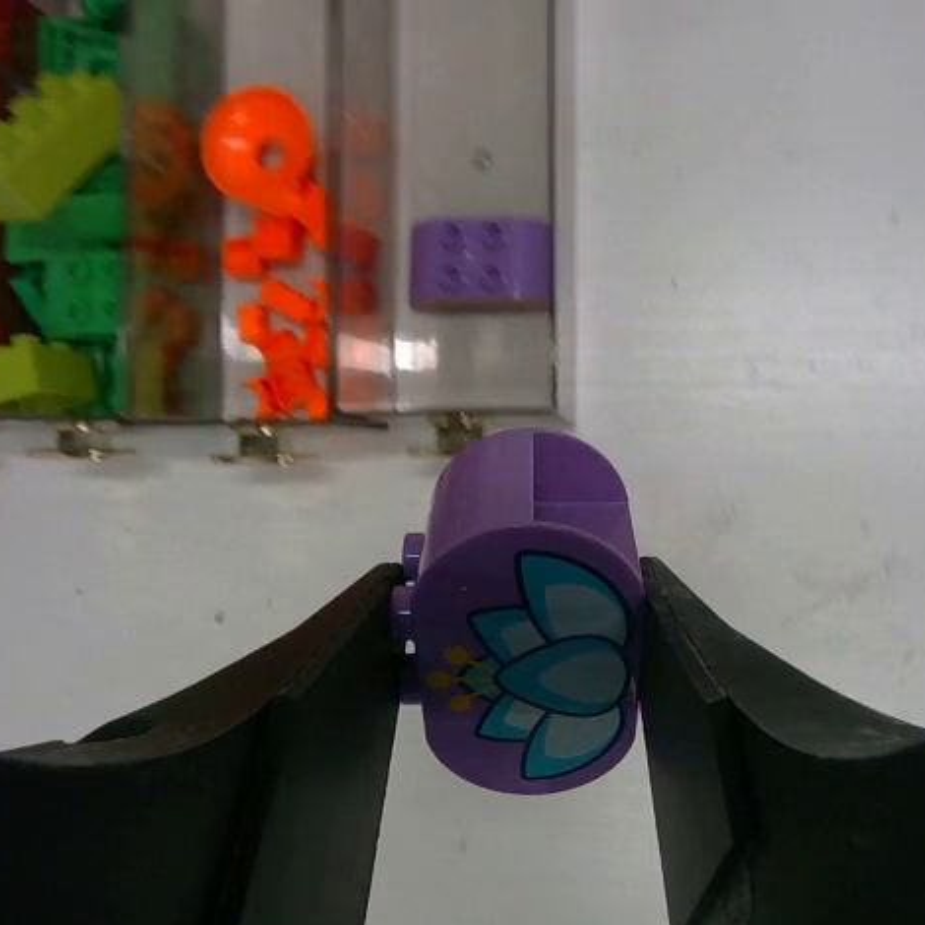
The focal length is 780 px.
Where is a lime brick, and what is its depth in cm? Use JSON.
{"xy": [30, 158], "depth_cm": 27.1}
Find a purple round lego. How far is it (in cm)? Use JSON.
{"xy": [530, 595], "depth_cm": 12.1}
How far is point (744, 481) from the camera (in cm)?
30.5
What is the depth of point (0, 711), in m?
0.354
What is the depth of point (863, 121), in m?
0.297
